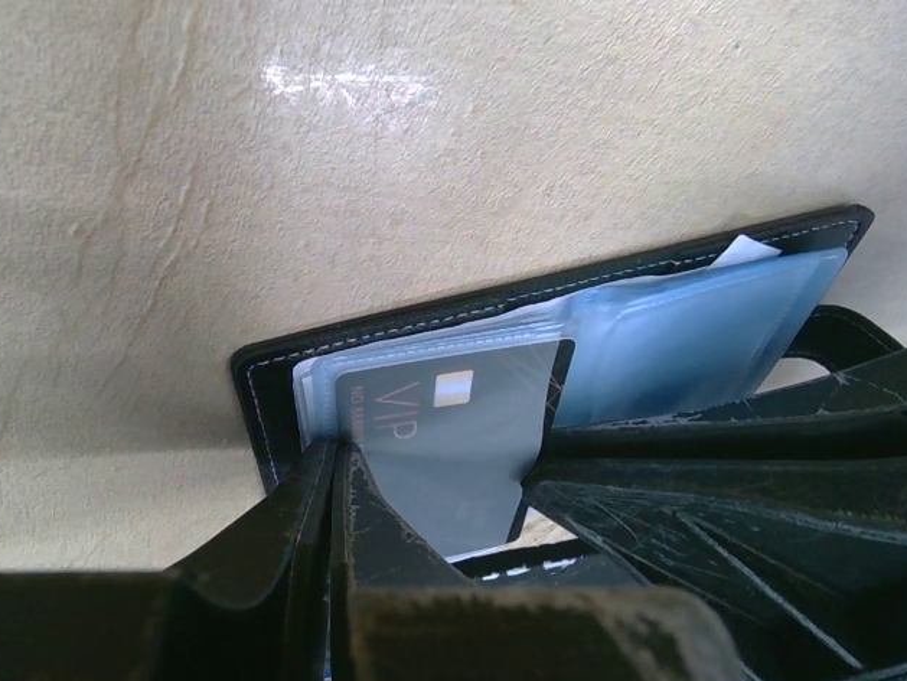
[request] In this frame, does nudging the gripper right put more distance between it and the card holder at (824,230)? Write 1 for yes and 0 for no.
[reply] 0
[request] If the robot moves its gripper to the right, does the gripper move away from the grey credit card at (446,417)? Write 1 for yes and 0 for no.
[reply] 0
[request] in the photo, does the grey credit card at (446,417) have to go down or up to get to the card holder at (824,230)?
[reply] Up
